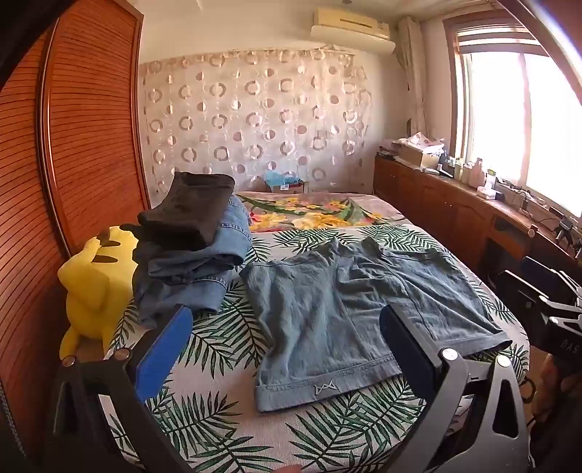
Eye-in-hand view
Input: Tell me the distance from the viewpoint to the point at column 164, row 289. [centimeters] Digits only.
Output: 28.5
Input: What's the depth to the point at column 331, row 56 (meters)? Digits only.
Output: 1.544
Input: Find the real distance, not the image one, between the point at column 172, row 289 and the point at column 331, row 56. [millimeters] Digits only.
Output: 2307
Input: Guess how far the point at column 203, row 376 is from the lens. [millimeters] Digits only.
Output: 212
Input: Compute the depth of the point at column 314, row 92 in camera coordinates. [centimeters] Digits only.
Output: 172.5
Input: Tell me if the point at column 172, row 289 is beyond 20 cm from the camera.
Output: Yes
